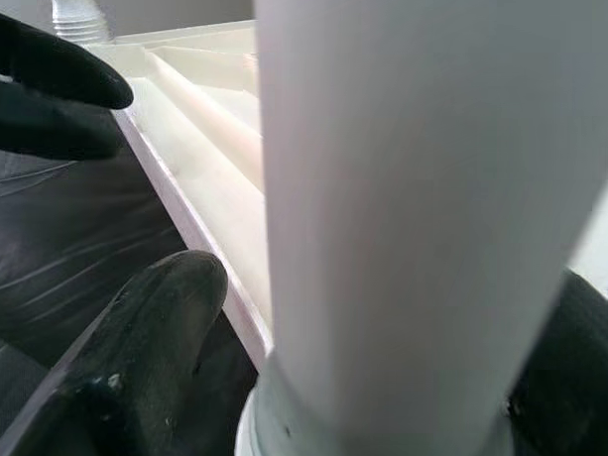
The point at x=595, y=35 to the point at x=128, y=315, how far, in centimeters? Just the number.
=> 10.1
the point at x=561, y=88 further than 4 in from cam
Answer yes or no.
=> No.
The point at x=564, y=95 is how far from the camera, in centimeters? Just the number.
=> 7.1
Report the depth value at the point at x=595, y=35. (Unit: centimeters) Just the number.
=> 7.5
